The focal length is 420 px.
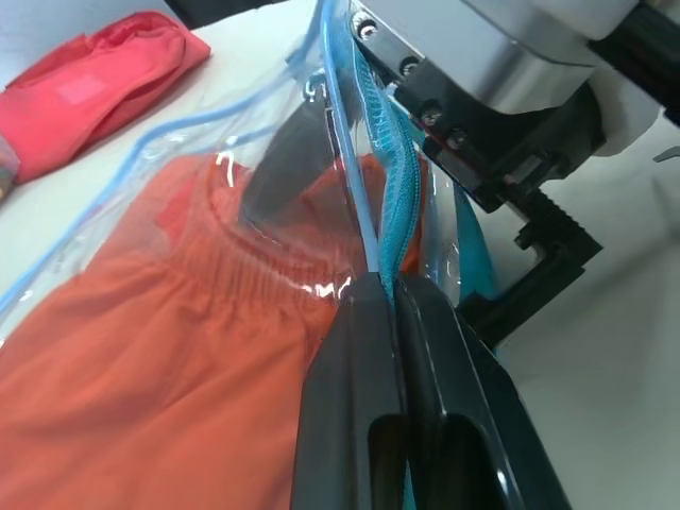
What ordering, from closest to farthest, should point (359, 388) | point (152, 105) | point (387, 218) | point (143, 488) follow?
1. point (359, 388)
2. point (387, 218)
3. point (143, 488)
4. point (152, 105)

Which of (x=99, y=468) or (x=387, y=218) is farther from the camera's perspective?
(x=99, y=468)

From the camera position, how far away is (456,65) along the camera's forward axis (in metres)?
0.08

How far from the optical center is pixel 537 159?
4.44 inches

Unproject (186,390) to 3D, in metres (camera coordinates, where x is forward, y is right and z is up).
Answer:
(0.155, -0.057, -0.050)

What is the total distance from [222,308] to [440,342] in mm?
115

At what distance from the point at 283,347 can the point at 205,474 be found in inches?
1.85

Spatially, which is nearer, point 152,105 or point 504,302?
point 504,302

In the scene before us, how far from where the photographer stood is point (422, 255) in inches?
4.88

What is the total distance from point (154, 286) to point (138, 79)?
383 millimetres

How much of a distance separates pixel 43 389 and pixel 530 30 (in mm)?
212

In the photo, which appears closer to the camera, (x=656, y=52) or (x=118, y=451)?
(x=656, y=52)

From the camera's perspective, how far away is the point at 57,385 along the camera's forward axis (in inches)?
6.87

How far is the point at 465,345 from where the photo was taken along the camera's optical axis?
6.7 centimetres

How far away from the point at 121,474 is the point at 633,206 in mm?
225

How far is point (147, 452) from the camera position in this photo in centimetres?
14.5

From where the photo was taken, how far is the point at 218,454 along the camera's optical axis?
0.450 feet

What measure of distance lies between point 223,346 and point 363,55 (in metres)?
0.11

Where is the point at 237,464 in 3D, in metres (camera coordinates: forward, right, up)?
(0.134, -0.033, -0.067)

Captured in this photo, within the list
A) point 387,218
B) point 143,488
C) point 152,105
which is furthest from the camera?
point 152,105

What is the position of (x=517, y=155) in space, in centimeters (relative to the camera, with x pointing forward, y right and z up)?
(10.9, 4.7, 2.6)

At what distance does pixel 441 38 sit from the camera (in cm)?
7.9

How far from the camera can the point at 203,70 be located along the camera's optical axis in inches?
18.36
